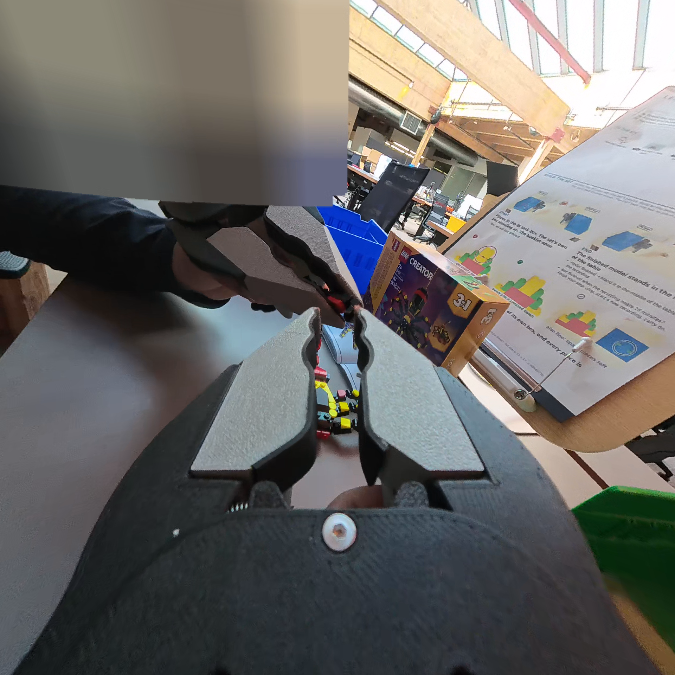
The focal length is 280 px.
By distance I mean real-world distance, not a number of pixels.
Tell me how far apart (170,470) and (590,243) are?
46.5 centimetres

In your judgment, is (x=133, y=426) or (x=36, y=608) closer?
(x=36, y=608)

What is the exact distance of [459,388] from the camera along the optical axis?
86 mm

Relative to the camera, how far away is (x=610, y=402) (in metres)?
0.274

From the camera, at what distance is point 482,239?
433 millimetres

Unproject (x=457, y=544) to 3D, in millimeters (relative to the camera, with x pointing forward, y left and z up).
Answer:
(48, -20, -35)

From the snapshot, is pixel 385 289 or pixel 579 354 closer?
pixel 579 354

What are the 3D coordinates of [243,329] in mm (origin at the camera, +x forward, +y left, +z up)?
(333, 110, 9)

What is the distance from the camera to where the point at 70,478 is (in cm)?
16.5

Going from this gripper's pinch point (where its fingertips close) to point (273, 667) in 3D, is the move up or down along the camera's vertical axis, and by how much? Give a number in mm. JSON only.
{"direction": "down", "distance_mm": 57}

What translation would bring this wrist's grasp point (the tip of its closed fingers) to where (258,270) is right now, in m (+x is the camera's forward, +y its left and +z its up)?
(0.015, 0.046, 0.026)

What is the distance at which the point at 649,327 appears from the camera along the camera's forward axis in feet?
0.914

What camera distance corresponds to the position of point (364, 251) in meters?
0.488

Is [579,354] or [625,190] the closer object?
[579,354]

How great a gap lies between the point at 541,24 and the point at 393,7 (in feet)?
8.756

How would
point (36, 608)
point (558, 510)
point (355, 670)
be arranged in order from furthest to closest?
point (36, 608), point (558, 510), point (355, 670)

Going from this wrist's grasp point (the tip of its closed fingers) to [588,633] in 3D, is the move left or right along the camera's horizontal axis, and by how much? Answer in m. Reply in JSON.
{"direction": "right", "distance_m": 0.035}

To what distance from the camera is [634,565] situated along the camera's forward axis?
245 millimetres

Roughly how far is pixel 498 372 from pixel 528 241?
19.8 cm

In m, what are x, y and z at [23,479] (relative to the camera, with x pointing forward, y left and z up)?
(0.157, 0.174, -0.078)

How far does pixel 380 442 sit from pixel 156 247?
29.7cm

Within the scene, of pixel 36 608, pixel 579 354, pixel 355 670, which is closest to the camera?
pixel 355 670

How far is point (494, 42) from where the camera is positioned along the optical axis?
14.844 feet

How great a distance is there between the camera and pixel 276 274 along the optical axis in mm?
167

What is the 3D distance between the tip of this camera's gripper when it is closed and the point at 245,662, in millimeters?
129

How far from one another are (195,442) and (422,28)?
6355 millimetres
